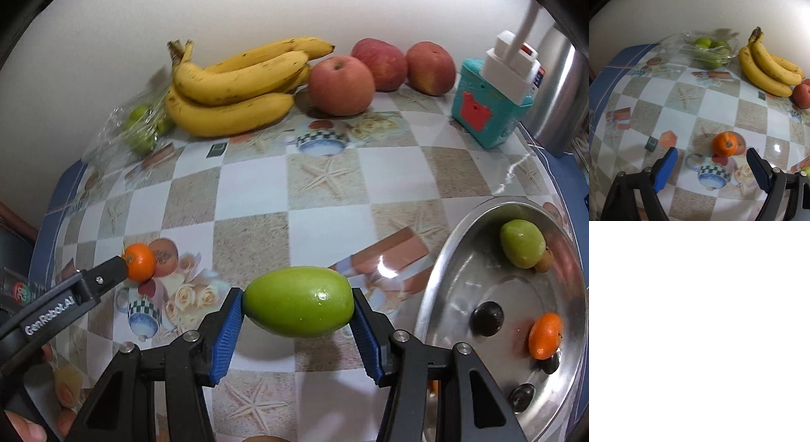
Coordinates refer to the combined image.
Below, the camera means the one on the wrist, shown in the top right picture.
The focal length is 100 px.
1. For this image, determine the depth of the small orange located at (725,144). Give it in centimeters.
It's roughly 13.0 centimeters from the lens.
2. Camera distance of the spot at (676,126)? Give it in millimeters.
It's 175 millimeters away.
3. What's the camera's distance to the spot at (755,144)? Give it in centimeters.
About 15.7 centimeters.
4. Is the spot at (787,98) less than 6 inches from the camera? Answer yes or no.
no
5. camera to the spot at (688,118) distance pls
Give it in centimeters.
The spot at (688,118) sits about 18.2 centimeters away.
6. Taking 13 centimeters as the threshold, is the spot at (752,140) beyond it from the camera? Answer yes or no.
yes
